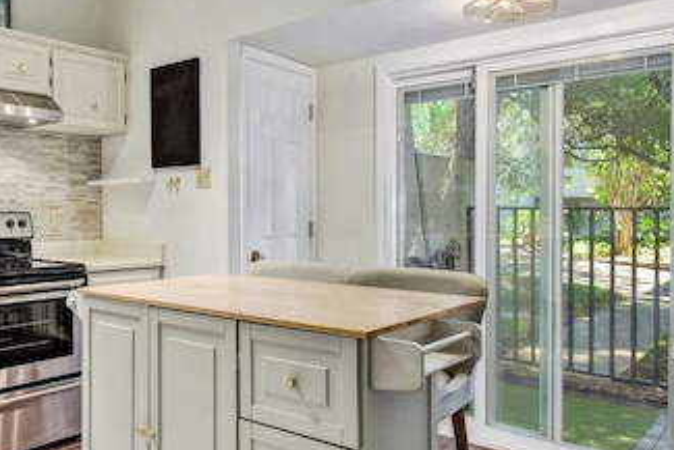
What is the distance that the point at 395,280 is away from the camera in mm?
2330

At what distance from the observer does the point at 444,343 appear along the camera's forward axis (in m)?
1.58

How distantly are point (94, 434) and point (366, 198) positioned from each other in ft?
6.84

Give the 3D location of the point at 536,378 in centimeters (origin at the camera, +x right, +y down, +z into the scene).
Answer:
(94, 75, 333)

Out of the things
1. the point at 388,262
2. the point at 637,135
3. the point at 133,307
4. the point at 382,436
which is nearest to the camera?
the point at 382,436

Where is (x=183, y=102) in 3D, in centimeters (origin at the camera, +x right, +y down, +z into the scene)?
(-85, -68, 331)

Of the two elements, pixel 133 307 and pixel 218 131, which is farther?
pixel 218 131

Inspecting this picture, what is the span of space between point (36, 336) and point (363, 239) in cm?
185

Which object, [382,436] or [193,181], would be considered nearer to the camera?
[382,436]

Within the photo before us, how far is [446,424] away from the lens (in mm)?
3513

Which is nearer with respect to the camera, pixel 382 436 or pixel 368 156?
pixel 382 436

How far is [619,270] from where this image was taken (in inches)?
123

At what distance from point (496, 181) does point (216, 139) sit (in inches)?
57.1

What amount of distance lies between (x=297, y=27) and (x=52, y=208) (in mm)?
1809

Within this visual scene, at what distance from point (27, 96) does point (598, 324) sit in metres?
3.02

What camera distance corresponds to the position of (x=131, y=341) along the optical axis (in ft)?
6.18

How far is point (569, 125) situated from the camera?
10.4 ft

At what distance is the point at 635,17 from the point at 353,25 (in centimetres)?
119

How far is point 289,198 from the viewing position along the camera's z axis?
3.62 meters

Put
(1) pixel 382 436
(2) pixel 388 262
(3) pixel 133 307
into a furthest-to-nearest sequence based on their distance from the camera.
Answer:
1. (2) pixel 388 262
2. (3) pixel 133 307
3. (1) pixel 382 436

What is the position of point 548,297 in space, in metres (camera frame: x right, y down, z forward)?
(1.00, 0.35, 3.29)

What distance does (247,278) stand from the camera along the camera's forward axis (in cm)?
240

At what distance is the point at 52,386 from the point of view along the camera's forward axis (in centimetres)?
292
